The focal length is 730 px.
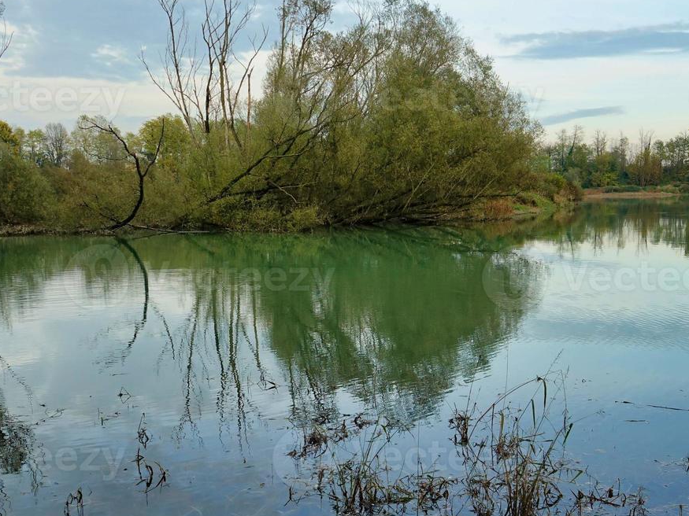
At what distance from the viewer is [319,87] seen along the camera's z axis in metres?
27.6

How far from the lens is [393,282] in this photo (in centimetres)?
1314

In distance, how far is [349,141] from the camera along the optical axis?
2605 cm

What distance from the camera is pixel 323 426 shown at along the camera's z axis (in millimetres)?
5504

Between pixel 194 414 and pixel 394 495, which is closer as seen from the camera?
pixel 394 495

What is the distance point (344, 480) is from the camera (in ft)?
14.4

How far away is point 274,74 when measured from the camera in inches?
1241

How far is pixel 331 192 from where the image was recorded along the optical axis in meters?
26.9

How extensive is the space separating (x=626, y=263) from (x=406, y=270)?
204 inches

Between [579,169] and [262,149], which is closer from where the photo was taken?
[262,149]

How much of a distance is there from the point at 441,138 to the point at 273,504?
24494mm

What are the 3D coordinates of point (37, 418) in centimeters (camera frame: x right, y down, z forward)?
(-246, 129, 586)

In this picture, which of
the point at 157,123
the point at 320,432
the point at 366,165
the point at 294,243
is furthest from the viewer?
the point at 157,123

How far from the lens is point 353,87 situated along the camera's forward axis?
3006cm

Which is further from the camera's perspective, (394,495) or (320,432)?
(320,432)

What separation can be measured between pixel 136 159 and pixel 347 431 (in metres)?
15.5

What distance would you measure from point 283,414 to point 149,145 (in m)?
44.0

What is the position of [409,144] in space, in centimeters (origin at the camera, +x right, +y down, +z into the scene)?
(236, -412, 2693)

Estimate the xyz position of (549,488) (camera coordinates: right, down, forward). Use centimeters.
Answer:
(124, 140, 435)

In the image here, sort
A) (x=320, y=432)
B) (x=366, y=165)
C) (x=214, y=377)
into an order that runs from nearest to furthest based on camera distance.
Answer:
(x=320, y=432) → (x=214, y=377) → (x=366, y=165)

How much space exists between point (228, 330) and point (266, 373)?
6.93 feet

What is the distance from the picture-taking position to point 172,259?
56.9ft

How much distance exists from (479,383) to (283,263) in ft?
33.1
